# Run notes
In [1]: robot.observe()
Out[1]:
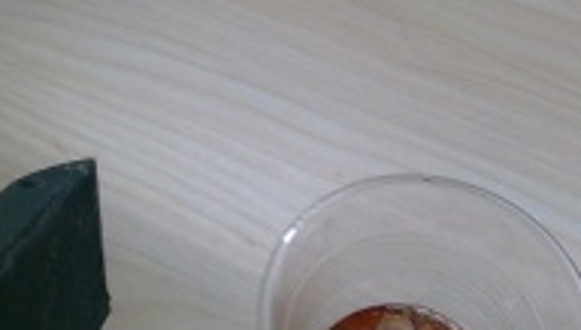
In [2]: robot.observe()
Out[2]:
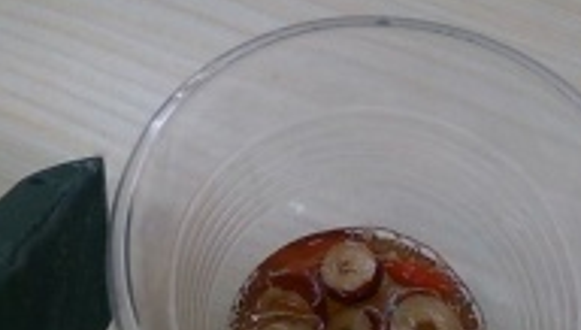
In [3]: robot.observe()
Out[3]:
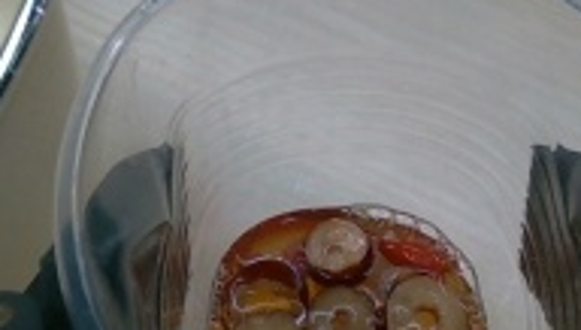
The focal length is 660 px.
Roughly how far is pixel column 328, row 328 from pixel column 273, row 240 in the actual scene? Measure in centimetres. 1.6 centimeters
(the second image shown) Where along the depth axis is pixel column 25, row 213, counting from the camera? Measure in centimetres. 7.9 centimeters
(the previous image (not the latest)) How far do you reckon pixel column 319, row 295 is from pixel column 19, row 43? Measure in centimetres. 14.4 centimeters
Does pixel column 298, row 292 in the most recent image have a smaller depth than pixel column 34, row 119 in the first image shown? Yes
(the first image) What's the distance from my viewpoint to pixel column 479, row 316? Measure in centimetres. 18.6 centimeters
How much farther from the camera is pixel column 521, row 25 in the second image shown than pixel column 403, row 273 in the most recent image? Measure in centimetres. 12.2 centimeters
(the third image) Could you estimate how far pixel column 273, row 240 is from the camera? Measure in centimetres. 10.2 centimeters
